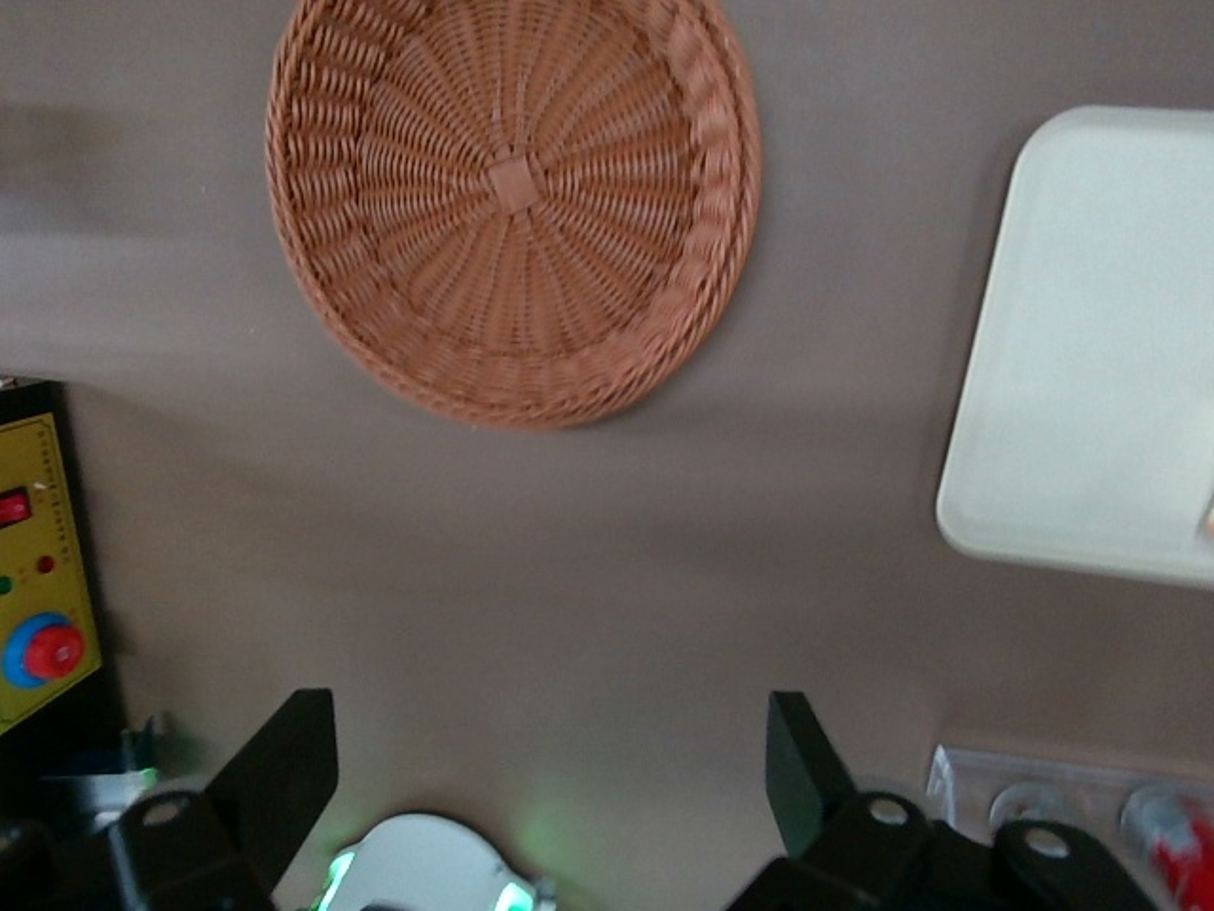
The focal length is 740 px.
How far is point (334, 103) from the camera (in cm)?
44.3
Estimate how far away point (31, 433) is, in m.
0.55
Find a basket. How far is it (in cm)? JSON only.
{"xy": [511, 200], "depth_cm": 46.4}
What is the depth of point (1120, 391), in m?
0.44
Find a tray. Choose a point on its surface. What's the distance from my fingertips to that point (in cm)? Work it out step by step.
Where the fingertips would meet: at (557, 701), depth ≈ 16.3 cm
Tray: at (1089, 359), depth ≈ 44.0 cm
Ahead = object depth - fingertip depth = 44.0 - 16.3 = 27.7 cm
Right of the fingertips ≈ 29.9 cm
Down from the fingertips ≈ -11.6 cm
Total distance = sqrt(ahead^2 + right^2 + down^2) = sqrt(27.7^2 + 29.9^2 + (-11.6)^2) = 42.4 cm
